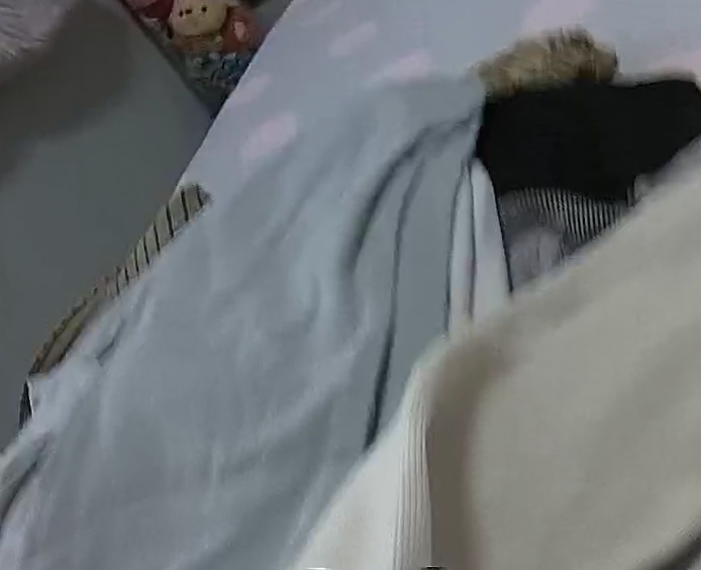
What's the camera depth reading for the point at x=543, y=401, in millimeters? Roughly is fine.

Approximately 242 mm.

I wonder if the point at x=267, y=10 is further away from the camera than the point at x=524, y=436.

Yes.

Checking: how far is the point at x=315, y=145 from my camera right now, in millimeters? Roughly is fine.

Approximately 388 mm.

